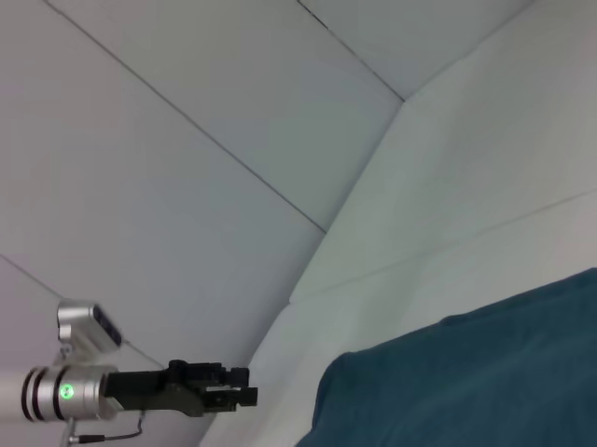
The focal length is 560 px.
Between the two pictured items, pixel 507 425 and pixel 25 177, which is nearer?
pixel 507 425

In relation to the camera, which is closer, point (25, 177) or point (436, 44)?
point (25, 177)

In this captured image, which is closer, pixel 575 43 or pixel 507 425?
pixel 507 425

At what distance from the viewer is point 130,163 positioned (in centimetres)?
100.2

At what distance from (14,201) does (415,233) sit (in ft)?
2.071

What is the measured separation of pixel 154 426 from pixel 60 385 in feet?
1.216

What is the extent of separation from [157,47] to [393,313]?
706 millimetres

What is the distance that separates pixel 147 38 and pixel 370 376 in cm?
78.7

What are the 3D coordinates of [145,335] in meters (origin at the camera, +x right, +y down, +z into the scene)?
(-0.266, 0.186, 0.959)

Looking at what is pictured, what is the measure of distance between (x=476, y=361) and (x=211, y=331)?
0.634m

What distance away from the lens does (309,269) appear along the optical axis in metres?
1.052

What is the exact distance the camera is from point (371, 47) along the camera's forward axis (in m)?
1.246

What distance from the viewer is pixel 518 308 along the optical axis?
0.459 metres

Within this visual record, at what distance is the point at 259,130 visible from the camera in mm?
1130

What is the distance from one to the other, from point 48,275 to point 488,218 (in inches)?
26.77

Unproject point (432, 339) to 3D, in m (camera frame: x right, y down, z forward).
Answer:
(0.120, 0.106, 0.529)

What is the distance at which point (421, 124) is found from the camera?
1.092 metres

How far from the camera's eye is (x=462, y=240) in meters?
0.644

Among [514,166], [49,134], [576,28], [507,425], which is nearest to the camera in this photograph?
[507,425]

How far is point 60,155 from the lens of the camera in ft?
3.130

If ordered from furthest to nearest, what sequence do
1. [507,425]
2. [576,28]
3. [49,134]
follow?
1. [49,134]
2. [576,28]
3. [507,425]

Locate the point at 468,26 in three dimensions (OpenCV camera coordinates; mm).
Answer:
(321, -389, 1109)

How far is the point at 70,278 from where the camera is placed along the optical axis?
36.42 inches
